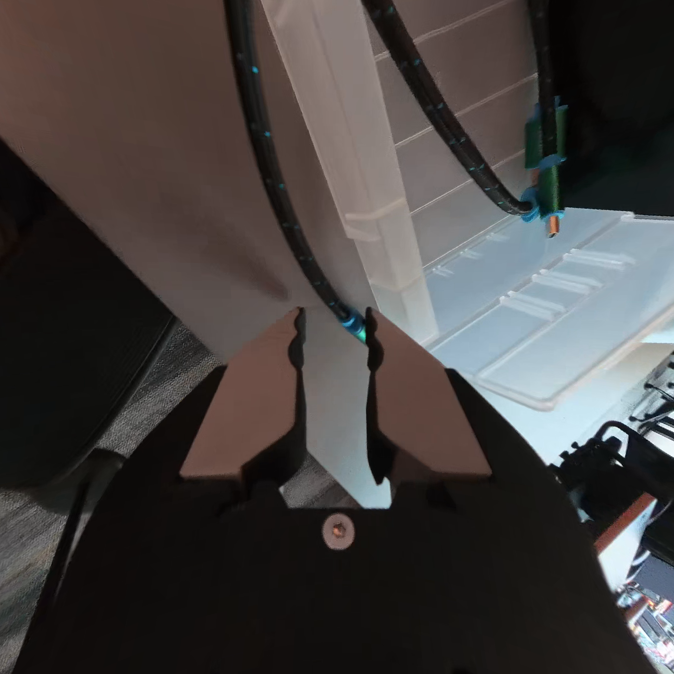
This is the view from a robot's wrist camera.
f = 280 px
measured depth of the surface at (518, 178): 0.184 m
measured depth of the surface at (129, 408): 0.884 m
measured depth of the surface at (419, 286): 0.123 m
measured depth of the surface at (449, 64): 0.141 m
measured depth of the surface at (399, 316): 0.132 m
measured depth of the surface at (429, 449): 0.068 m
